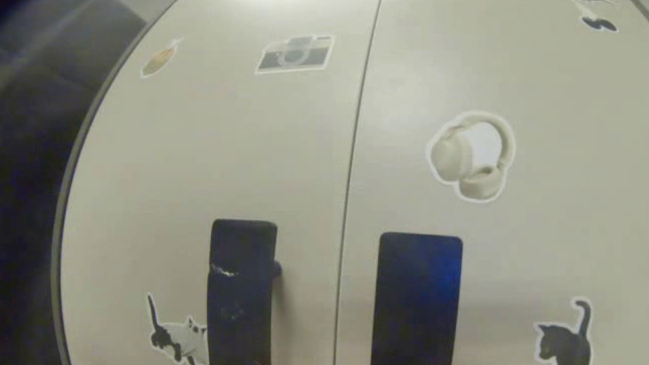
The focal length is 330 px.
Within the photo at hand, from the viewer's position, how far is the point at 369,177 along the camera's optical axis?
15.9cm

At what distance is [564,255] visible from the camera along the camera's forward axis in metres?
0.118

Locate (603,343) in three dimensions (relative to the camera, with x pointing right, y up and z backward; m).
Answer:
(0.136, -0.083, -0.095)

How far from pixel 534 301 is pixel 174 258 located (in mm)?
199

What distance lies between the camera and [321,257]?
15.3cm

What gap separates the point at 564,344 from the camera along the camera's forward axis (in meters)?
0.102

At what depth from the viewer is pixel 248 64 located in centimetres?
21.3

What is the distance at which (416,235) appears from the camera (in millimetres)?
106

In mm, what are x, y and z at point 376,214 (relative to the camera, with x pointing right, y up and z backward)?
(25, -17, -152)

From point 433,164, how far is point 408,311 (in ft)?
0.278

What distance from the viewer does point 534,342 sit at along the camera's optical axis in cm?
10.8

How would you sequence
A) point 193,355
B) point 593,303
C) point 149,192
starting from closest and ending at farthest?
point 593,303 < point 193,355 < point 149,192

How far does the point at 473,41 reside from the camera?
175mm

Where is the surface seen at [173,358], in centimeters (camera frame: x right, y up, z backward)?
(-10.3, -11.2, -15.8)

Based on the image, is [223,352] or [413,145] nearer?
[223,352]

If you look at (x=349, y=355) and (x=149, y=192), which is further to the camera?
(x=149, y=192)

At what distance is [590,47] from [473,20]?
8.6cm

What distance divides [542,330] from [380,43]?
0.209 m

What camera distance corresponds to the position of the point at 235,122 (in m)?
0.196

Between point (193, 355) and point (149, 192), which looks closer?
point (193, 355)

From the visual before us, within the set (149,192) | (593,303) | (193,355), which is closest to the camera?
(593,303)

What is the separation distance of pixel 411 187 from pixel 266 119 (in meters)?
0.098

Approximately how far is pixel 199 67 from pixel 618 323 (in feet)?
1.084
